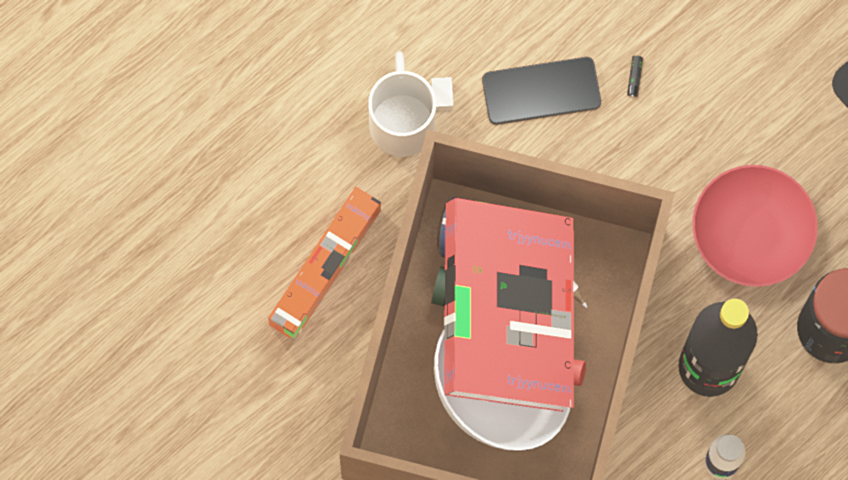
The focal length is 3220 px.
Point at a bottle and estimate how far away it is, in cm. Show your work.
Pixel: (724, 456)
Endpoints: (709, 448), (740, 464)
Apparent span = sqrt((740 - 709)**2 + (464 - 448)**2) = 35 px
Real span ~ 4.1 cm
Distance from the camera = focal length * real span / apparent span = 3220 * 4.1 / 35 = 377.2 cm
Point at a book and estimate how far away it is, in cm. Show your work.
Pixel: (508, 306)
Endpoints: (508, 207), (508, 403)
Apparent span = 403 - 207 = 196 px
Real span ~ 23.4 cm
Distance from the camera = focal length * real span / apparent span = 3220 * 23.4 / 196 = 384.4 cm
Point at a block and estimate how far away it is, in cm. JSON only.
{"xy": [443, 93], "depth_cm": 395.5}
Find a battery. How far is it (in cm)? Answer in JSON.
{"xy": [635, 76], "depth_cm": 396.8}
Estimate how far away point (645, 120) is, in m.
3.970
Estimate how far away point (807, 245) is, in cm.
390.7
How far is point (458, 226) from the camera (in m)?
3.719
